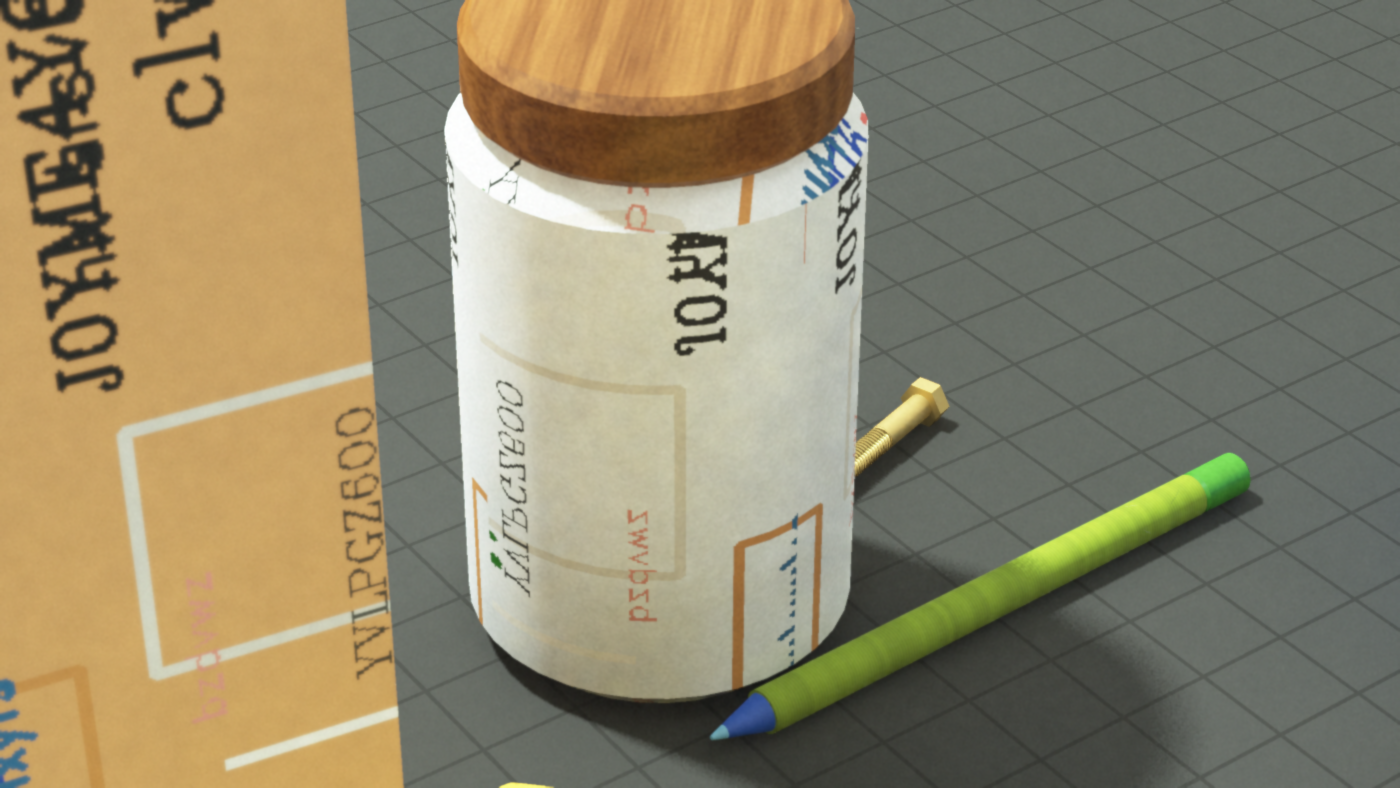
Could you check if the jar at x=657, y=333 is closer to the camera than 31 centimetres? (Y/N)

N.

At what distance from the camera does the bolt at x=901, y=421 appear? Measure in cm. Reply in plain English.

Somewhere near 53.2 centimetres.

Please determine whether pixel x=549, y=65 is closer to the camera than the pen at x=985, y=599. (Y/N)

Y.

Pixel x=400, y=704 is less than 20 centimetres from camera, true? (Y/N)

N.

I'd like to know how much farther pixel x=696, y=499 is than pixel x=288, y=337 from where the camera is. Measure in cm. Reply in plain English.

By about 14.1 centimetres.

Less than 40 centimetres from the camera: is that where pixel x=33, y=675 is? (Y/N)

Y.

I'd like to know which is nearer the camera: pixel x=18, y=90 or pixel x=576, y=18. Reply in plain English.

The nearer one is pixel x=18, y=90.

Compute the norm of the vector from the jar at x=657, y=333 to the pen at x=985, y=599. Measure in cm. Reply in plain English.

Close to 9.3 centimetres.

